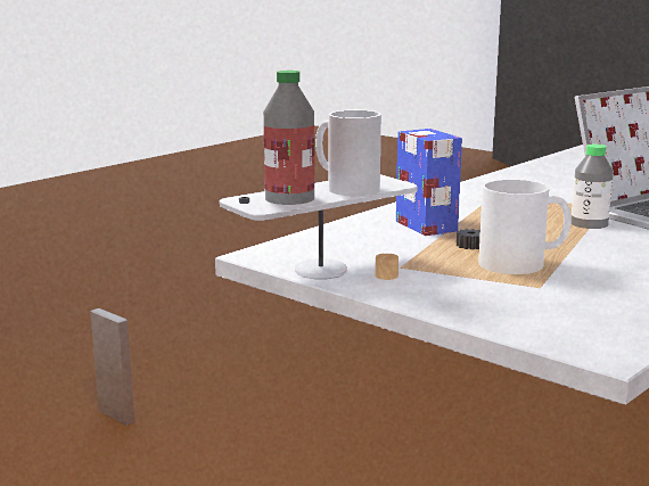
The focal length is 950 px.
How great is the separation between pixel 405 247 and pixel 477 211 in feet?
0.83

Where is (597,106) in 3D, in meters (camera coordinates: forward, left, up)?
(1.648, -0.461, 0.231)

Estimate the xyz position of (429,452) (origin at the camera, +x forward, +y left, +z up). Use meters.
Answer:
(2.704, -0.299, -0.594)

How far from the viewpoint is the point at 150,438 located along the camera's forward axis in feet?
9.09

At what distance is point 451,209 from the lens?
1530mm

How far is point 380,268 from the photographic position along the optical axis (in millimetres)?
1319

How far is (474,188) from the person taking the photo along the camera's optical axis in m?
1.83

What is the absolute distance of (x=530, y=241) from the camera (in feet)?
4.37

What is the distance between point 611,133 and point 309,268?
2.103 ft

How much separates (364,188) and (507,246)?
0.21 m

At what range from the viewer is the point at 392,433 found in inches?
110.72

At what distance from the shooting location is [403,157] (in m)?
1.55

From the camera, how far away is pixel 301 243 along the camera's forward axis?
4.889 ft

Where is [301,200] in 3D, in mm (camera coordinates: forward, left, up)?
(1263, 31, 56)

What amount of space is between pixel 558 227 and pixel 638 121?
28.2cm

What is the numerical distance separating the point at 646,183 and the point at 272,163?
770mm

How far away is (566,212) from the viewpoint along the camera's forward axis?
1.36 metres
